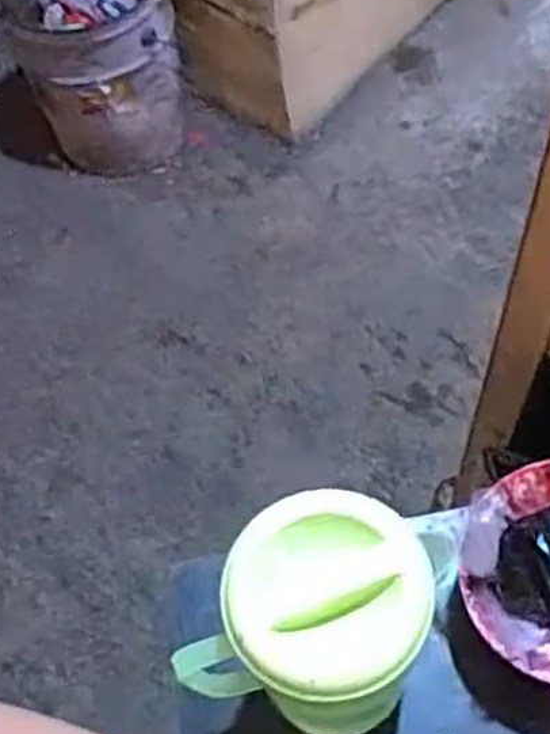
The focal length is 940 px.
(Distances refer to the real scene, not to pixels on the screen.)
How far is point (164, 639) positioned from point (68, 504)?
0.918 feet

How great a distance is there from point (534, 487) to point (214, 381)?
99.6 centimetres

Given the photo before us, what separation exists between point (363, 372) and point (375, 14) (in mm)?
706

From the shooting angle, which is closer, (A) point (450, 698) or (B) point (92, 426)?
(A) point (450, 698)

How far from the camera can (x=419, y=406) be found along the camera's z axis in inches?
59.17

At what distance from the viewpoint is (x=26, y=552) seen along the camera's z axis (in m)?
1.507

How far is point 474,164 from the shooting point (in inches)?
67.59

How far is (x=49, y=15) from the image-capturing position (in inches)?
68.69

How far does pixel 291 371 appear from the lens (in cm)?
159.5

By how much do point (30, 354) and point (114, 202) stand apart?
1.085 feet

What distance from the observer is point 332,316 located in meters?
1.626

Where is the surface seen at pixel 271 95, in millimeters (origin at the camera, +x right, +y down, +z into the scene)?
(-4, -503, 1754)

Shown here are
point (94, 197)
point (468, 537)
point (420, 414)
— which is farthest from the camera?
point (94, 197)

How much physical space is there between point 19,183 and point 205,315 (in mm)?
513

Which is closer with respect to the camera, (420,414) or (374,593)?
(374,593)

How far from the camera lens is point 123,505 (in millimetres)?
1517

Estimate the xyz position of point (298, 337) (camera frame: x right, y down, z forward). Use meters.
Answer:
(0.042, -0.051, 1.612)

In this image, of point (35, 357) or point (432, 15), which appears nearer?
point (35, 357)

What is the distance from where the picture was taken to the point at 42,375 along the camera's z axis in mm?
1650

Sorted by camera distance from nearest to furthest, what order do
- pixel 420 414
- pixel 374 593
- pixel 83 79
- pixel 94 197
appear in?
pixel 374 593
pixel 420 414
pixel 83 79
pixel 94 197

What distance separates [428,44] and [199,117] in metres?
0.486

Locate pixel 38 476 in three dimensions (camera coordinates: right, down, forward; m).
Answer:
(-0.383, 0.180, 1.559)

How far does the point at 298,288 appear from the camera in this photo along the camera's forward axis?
1.666 meters
